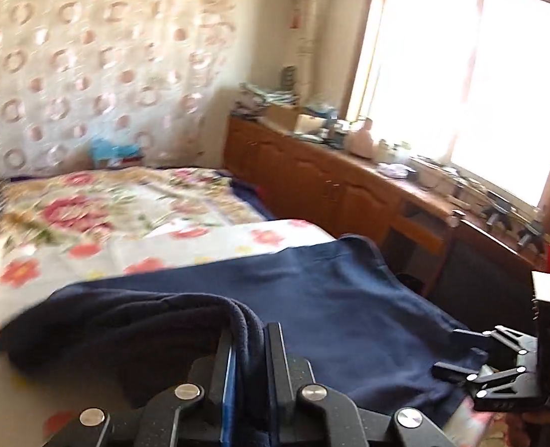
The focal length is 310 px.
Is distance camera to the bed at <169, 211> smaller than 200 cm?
yes

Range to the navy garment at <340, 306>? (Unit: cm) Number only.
36

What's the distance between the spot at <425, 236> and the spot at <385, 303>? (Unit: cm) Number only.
101

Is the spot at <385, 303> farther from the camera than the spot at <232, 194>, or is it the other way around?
spot at <232, 194>

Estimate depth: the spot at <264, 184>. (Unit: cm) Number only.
201

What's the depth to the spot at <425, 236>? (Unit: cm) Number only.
124

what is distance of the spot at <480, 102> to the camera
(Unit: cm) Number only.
134

